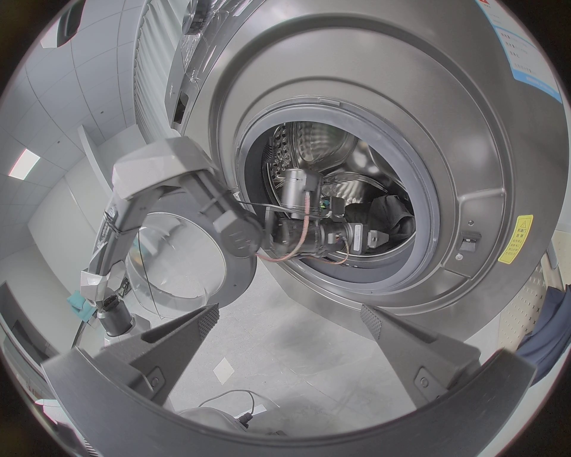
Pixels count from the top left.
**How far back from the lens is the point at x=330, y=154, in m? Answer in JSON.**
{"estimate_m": 0.428}

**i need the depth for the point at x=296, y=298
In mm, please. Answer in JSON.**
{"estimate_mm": 595}

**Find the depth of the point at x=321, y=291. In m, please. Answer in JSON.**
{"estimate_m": 0.380}

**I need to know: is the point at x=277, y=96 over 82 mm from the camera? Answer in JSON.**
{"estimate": true}

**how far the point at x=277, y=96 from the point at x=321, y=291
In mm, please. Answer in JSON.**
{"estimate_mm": 404}

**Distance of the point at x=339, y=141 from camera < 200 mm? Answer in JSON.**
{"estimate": false}

